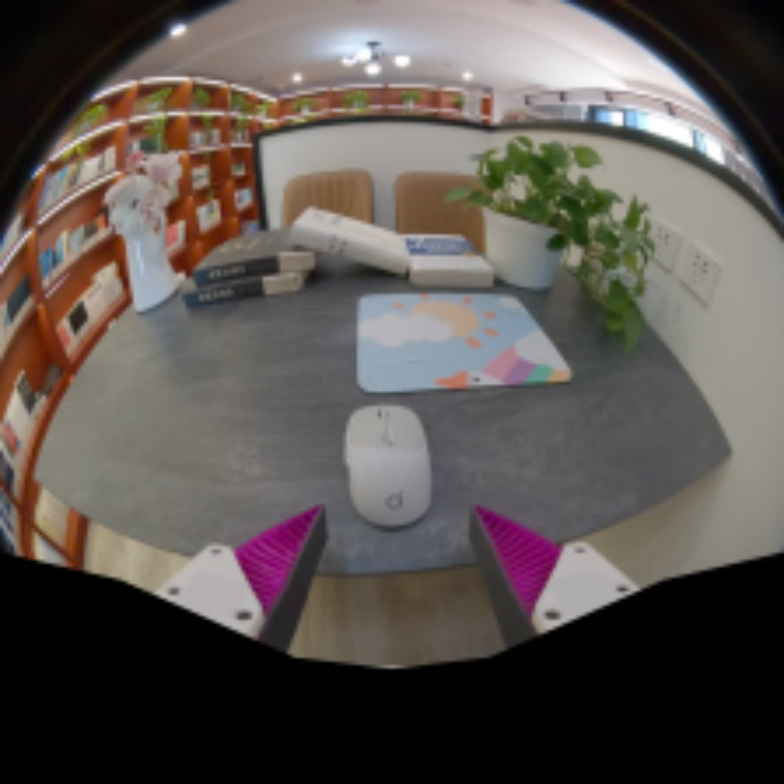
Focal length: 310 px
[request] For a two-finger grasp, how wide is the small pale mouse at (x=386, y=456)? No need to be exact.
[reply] 2 inches
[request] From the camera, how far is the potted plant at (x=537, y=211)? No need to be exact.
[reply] 13 inches
